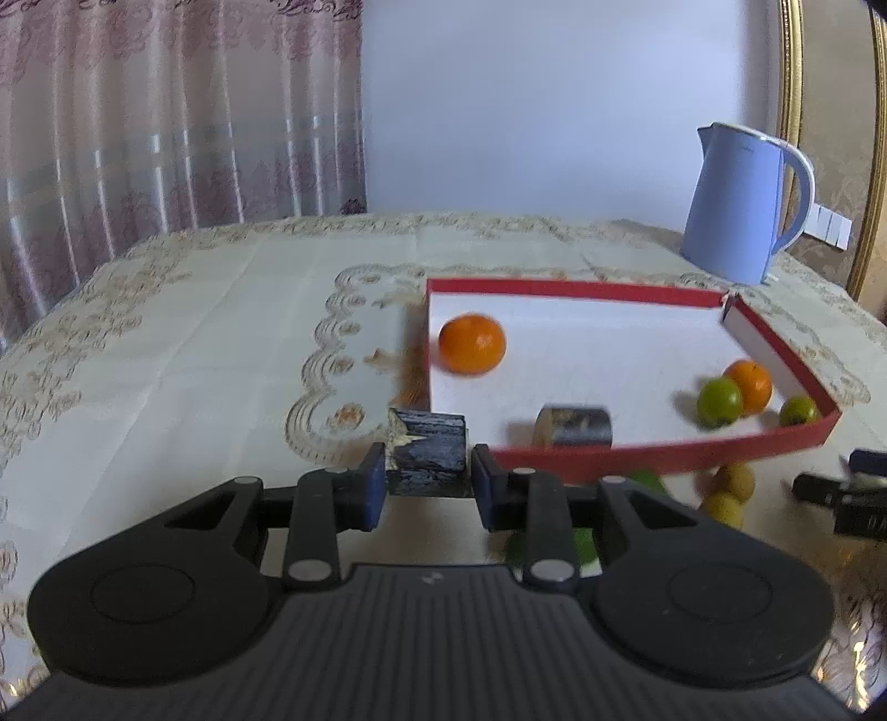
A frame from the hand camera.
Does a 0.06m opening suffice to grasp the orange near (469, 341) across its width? Yes
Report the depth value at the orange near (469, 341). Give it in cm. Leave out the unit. 26.0
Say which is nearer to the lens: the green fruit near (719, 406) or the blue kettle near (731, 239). green fruit
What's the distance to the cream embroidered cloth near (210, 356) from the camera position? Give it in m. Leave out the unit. 0.289
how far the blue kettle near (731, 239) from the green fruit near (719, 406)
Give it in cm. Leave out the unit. 39.0
